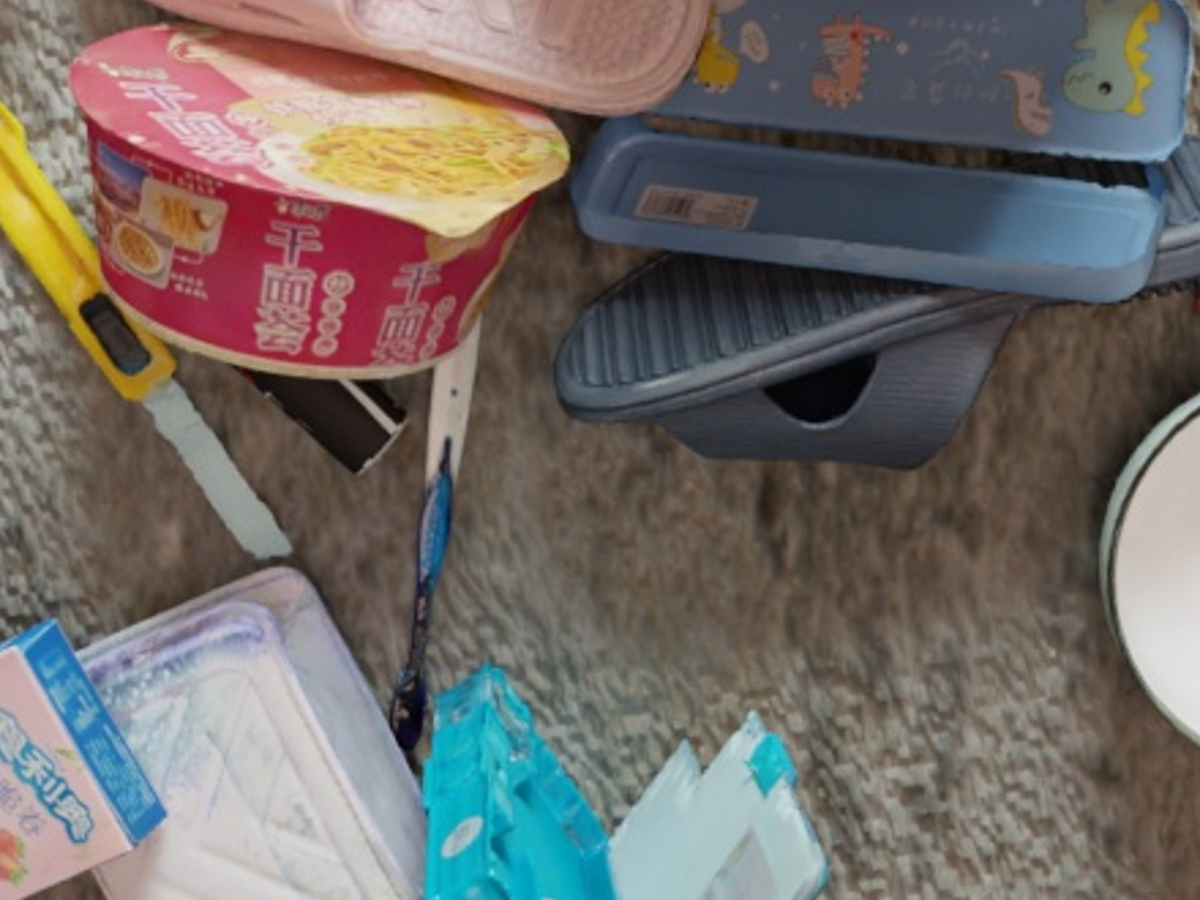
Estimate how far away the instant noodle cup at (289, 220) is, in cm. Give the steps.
Edge pixels: (71, 63), (560, 180)
Physical size ≈ 17.9 cm
Size in pixels = √((560 - 71)² + (180 - 63)²) = 503 px
Focal length ≈ 2500 px
Depth = focal length · physical size / size in pixels = 2500 · 17.9 / 503 = 89.0 cm
